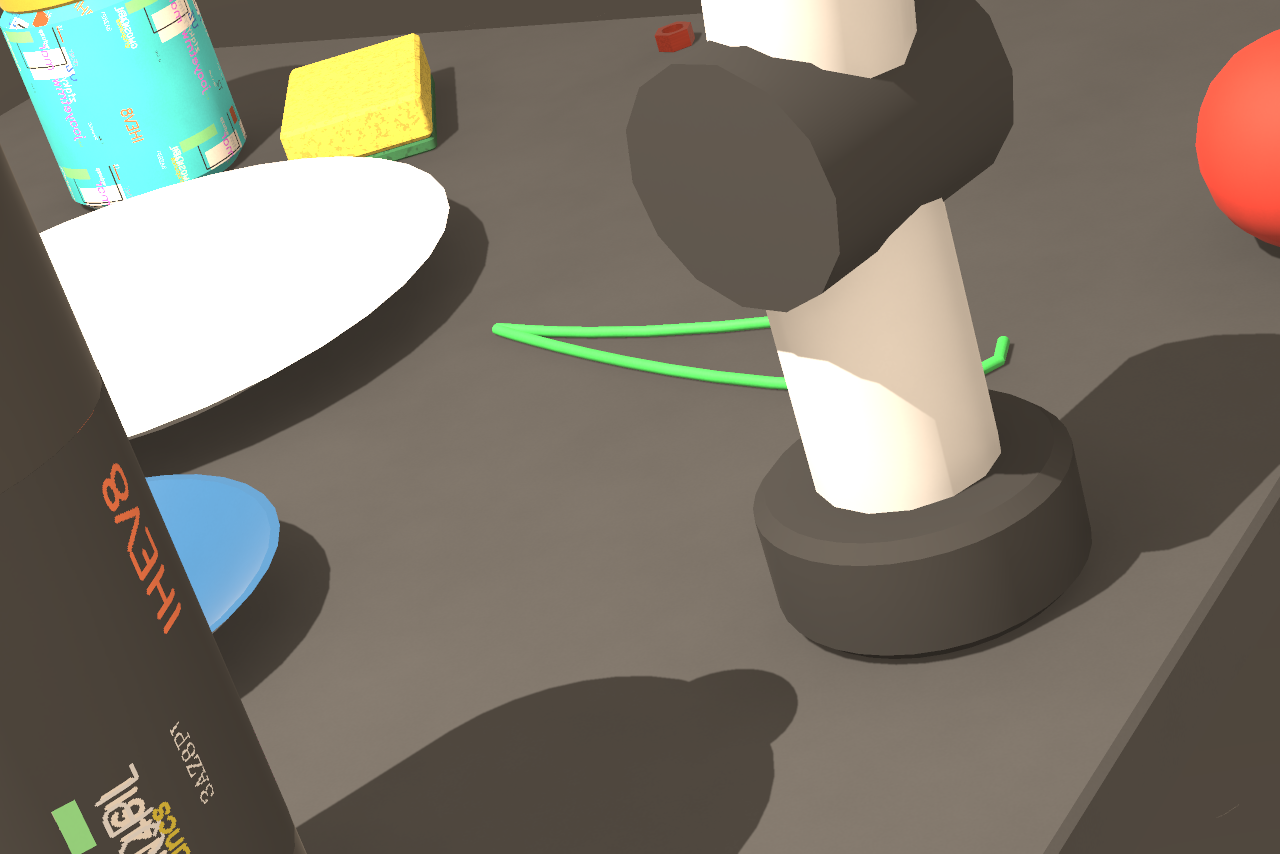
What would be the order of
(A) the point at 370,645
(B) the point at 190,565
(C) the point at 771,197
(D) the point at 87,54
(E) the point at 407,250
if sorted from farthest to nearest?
(D) the point at 87,54
(E) the point at 407,250
(B) the point at 190,565
(A) the point at 370,645
(C) the point at 771,197

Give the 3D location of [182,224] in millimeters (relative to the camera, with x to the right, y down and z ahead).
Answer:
(-199, -88, 988)

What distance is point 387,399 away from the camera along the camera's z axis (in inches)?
31.42

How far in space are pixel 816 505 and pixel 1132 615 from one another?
0.273 feet

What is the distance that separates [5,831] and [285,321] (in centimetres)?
45.4

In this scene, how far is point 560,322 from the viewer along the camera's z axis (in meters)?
0.816

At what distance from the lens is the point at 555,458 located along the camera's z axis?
0.722m

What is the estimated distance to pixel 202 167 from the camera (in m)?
1.067

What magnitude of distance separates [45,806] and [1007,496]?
0.243 m

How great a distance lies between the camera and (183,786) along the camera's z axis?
46.1cm

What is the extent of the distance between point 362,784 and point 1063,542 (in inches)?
7.49

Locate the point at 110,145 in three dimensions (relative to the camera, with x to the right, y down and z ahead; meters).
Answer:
(-0.245, -0.130, 1.050)

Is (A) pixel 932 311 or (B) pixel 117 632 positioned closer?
(B) pixel 117 632

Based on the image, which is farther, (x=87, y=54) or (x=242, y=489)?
(x=87, y=54)

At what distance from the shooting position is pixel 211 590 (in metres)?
0.692

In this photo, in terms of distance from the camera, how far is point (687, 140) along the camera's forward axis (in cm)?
52.6

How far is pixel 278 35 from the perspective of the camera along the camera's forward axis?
4209 millimetres

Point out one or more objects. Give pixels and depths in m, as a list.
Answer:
- nut [674,37]: 1.051 m
